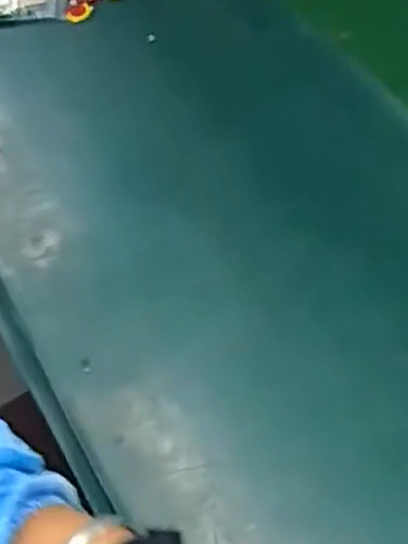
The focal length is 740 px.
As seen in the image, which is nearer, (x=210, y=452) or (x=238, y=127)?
(x=210, y=452)

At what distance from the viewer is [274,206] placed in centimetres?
55.0

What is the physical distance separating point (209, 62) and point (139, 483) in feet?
1.294

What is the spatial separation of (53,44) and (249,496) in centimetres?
49.5

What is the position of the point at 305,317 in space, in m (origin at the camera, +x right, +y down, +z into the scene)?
(0.068, 0.031, 0.495)

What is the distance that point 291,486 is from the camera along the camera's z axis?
0.431 meters

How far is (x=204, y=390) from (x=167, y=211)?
161mm

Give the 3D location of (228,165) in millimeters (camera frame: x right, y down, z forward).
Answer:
(19, -82, 584)

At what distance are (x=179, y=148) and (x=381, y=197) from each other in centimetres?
17.0

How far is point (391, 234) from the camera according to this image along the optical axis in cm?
52.0

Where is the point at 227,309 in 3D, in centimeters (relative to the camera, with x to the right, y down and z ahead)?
(1.6, 2.6, 50.8)

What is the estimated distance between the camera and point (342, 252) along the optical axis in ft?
1.700

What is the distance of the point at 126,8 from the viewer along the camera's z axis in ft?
2.425

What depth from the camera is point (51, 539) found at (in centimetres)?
32.1

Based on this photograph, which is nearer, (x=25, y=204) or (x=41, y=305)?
(x=41, y=305)

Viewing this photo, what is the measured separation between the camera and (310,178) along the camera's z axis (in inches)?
21.83

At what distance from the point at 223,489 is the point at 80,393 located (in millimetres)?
112

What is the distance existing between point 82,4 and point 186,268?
340 millimetres

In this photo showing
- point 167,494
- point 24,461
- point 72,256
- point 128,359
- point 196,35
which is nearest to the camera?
point 24,461

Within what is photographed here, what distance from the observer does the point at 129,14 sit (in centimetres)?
73.5

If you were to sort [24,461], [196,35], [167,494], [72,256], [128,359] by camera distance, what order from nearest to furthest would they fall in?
[24,461], [167,494], [128,359], [72,256], [196,35]

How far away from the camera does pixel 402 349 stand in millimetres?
472

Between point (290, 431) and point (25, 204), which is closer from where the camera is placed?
point (290, 431)
